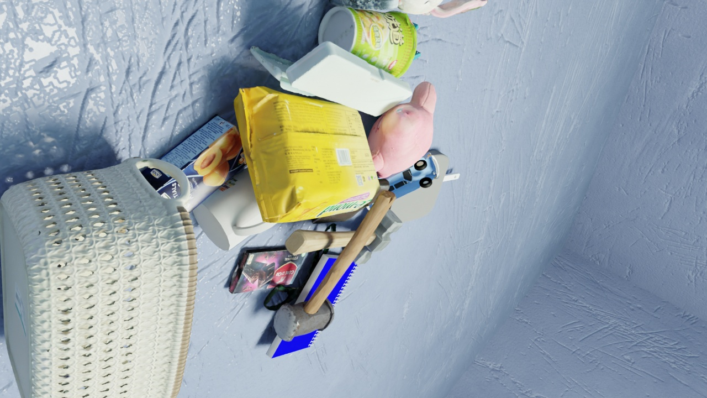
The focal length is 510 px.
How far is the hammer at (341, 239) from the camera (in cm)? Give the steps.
Edge pixels: (286, 248), (402, 223)
True span across the line of sight ≈ 20.4 cm
Apparent span = √((402 - 286)² + (248 - 223)²) = 119 px
Distance from the camera = focal length · true span / apparent span = 510 · 20.4 / 119 = 87.4 cm
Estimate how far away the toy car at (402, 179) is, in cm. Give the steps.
Edge pixels: (373, 198), (436, 164)
True span across the line of sight ≈ 13.3 cm
Apparent span = √((436 - 373)² + (198 - 164)²) = 72 px
Distance from the camera = focal length · true span / apparent span = 510 · 13.3 / 72 = 94.2 cm
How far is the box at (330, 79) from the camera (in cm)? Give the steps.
Edge pixels: (250, 49), (411, 96)
True span across the line of sight ≈ 21.2 cm
Apparent span = √((411 - 250)² + (96 - 49)²) = 168 px
Distance from the camera = focal length · true span / apparent span = 510 · 21.2 / 168 = 64.4 cm
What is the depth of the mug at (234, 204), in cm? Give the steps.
Edge pixels: (195, 219), (253, 189)
True span across the line of sight ≈ 8.4 cm
Apparent span = √((253 - 195)² + (219 - 189)²) = 65 px
Distance from the camera = focal length · true span / apparent span = 510 · 8.4 / 65 = 65.9 cm
